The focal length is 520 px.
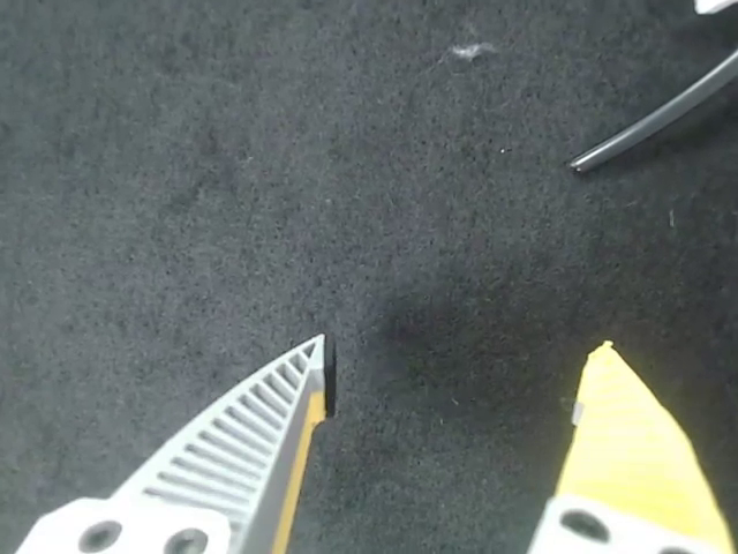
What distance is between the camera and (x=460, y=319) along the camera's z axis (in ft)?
0.463

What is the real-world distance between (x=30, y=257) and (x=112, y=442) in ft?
0.193

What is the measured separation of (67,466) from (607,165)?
17.4 centimetres

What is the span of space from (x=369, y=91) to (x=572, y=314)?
0.079 m

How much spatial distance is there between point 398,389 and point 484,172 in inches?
2.47

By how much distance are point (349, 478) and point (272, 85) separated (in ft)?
0.362

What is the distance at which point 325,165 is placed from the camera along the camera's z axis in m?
0.142

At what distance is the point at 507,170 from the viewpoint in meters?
0.137

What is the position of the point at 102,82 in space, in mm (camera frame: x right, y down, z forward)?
(-71, -52, 147)

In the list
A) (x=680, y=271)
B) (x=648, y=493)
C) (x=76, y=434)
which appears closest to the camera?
(x=648, y=493)

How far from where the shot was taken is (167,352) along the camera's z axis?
151 millimetres

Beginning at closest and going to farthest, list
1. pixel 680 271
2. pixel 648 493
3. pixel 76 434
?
pixel 648 493
pixel 680 271
pixel 76 434

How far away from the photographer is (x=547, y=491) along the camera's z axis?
0.142m

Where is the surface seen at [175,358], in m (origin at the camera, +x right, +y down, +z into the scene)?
(-0.052, 0.025, 0.151)

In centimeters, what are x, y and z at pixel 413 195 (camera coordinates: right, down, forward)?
(1.5, -2.0, 14.0)

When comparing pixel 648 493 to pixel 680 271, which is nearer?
pixel 648 493

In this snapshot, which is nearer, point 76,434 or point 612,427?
point 612,427

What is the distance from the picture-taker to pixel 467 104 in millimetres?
136

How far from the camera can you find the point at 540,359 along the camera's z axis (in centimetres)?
14.0

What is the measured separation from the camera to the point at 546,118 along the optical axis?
0.135 m

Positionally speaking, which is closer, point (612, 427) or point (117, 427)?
point (612, 427)

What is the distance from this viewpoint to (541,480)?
5.61 inches
